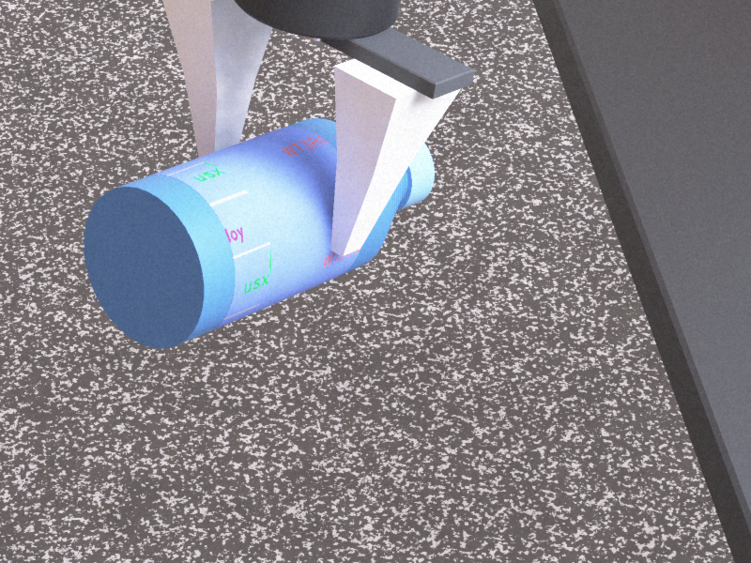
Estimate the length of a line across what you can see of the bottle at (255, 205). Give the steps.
Physical size ≈ 5.6 cm
Edge pixels: (231, 146), (291, 295)
Apparent size = √((291 − 231)² + (295 − 146)²) = 161 px
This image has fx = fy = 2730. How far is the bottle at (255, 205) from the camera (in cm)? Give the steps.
Distance from the camera = focal length × physical size ÷ apparent size = 2730 × 5.6 ÷ 161 = 95.0 cm
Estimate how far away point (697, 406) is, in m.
1.036
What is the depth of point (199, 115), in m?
0.967
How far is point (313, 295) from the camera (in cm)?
262.4
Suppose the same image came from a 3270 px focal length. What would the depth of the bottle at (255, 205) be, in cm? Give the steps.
Distance from the camera = focal length × physical size ÷ apparent size = 3270 × 5.6 ÷ 161 = 113.7 cm
